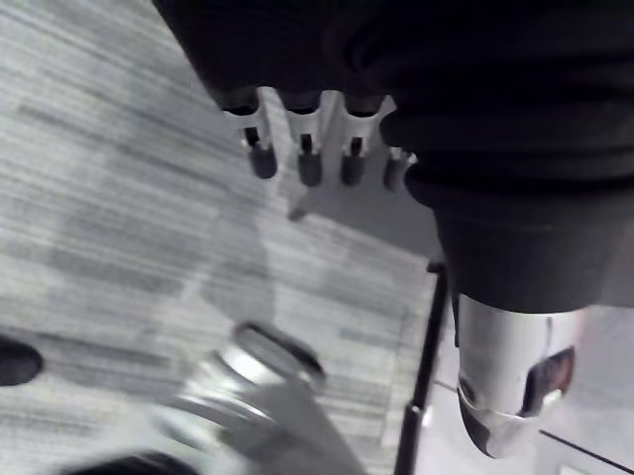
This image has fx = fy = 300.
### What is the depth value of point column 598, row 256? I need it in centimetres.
about 6.2 cm

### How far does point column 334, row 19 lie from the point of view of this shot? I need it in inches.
about 2.4 in

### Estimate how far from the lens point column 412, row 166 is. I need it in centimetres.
about 8.0 cm

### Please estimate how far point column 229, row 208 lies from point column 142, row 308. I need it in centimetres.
about 23.5 cm

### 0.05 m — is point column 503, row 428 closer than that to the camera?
no

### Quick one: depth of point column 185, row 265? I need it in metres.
about 0.554 m

